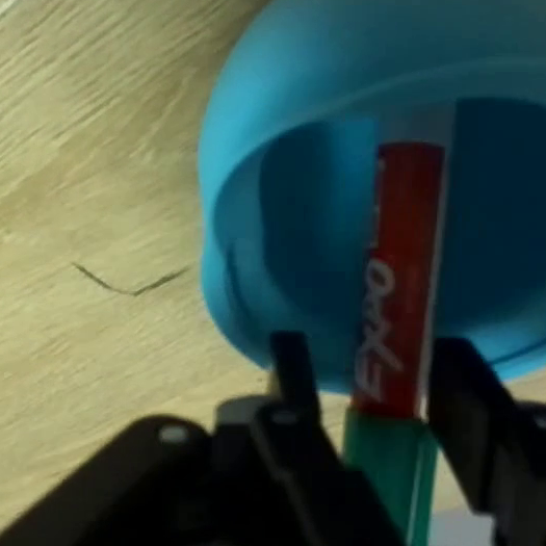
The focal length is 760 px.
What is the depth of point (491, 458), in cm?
13.5
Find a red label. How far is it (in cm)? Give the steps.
Location: (408, 186)
Opposite edges: (385, 415), (415, 143)
Apparent size = √((415 − 385)² + (415 − 143)²) = 274 px
Actual size ≈ 5.8 cm
Depth = focal length × actual size ÷ apparent size = 760 × 5.8 ÷ 274 = 16.1 cm
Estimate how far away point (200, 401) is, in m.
0.323
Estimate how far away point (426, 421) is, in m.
0.169
